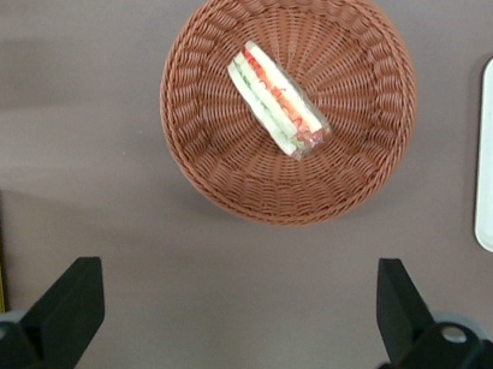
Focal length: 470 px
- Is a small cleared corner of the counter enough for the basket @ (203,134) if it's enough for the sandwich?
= no
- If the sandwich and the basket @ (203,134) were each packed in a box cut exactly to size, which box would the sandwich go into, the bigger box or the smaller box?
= the smaller box
